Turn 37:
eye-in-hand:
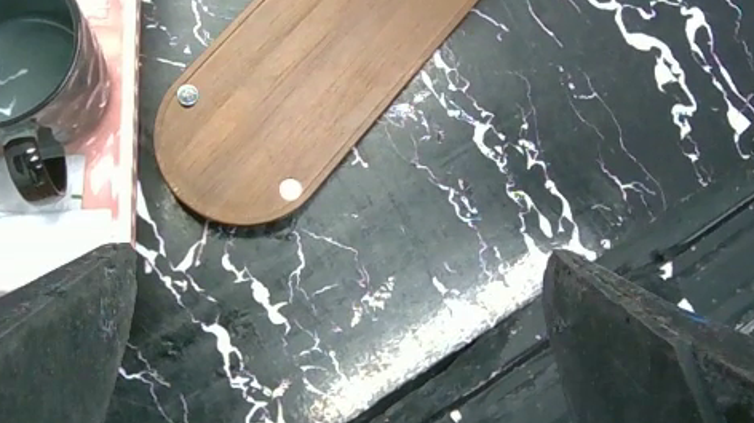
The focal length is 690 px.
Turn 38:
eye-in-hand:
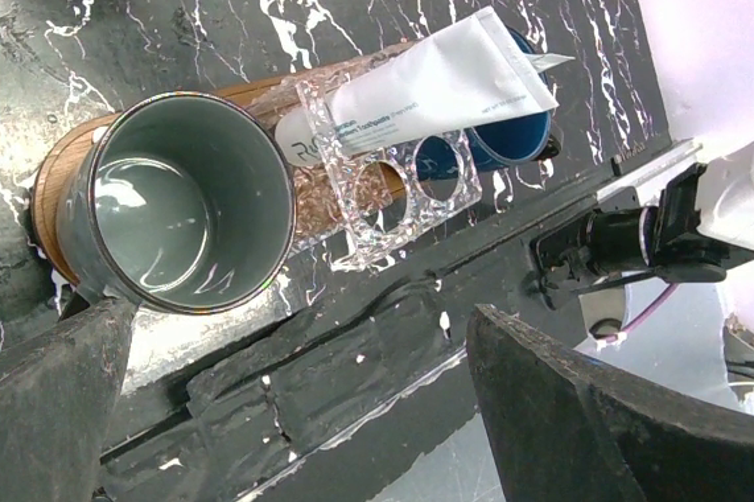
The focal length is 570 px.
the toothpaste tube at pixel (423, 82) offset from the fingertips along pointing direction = 0.119 meters
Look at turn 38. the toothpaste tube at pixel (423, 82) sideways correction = 0.051 meters to the right
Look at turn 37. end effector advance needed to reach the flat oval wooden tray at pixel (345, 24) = 0.255 meters
